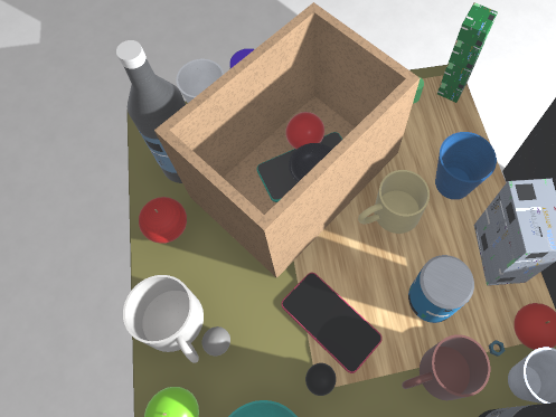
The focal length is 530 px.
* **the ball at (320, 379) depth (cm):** 73.6
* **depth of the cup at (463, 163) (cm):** 86.3
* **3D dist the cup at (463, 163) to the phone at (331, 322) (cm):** 34.3
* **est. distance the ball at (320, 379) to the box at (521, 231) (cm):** 33.3
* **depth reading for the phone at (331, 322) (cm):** 79.7
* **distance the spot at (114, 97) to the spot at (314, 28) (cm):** 109.2
